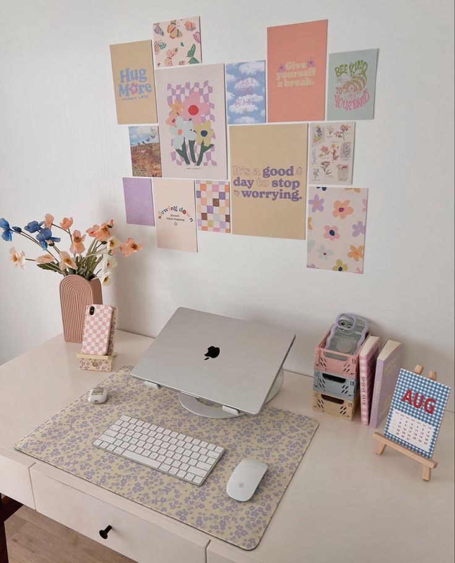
So how far away from us is the yellow and purple floral mat at (169, 490) in this picture? Use feet. A rough figure will do. -> 5 feet
So how far away from us is the silver laptop lid in this picture? Use feet. A rough figure will do. -> 6 feet
So how far away from us is the book at (385, 380) in this picture? Use feet. A rough figure will do. -> 5 feet
So how far away from us is the white keyboard at (160, 448) in this picture? Use feet. A rough figure will do. -> 5 feet
